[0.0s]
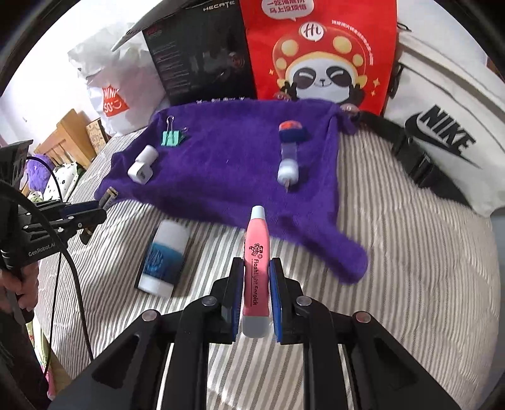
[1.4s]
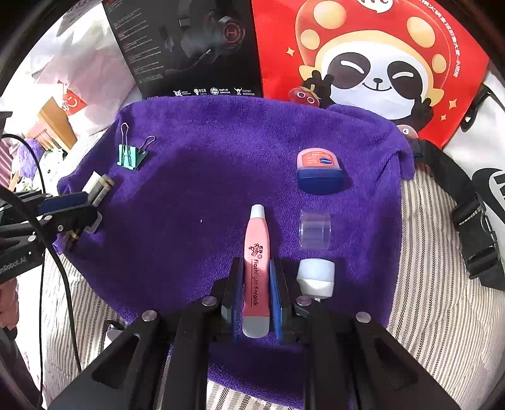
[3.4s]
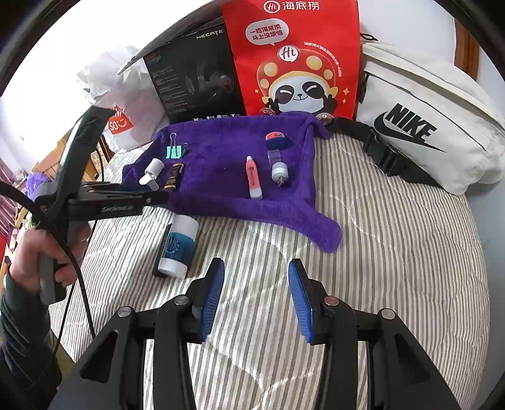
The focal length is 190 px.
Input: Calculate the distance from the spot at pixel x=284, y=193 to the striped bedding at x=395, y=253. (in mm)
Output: Somewhere around 170 mm.
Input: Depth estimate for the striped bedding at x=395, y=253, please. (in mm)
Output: Maybe 193 mm.
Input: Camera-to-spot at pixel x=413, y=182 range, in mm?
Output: The depth is 245 mm.
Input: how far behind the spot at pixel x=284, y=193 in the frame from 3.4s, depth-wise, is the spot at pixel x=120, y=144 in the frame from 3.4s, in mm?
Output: 158 mm behind.
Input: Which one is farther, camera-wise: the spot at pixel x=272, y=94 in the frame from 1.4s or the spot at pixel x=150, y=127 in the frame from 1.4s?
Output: The spot at pixel x=150, y=127 in the frame from 1.4s is deeper.
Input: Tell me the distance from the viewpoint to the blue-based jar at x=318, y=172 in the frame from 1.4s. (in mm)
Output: I'd say 133 mm.
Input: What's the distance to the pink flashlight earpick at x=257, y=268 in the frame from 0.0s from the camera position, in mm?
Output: The camera is 115 mm from the pink flashlight earpick at x=257, y=268 in the frame from 0.0s.
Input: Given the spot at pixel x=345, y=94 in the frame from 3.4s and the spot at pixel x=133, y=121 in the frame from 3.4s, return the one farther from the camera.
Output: The spot at pixel x=133, y=121 in the frame from 3.4s, it's more distant.
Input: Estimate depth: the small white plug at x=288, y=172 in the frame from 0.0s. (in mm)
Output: About 205 mm.
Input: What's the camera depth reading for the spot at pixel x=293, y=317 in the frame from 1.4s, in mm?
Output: Looks like 72 mm.
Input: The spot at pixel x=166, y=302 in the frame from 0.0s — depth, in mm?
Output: I'd estimate 173 mm.
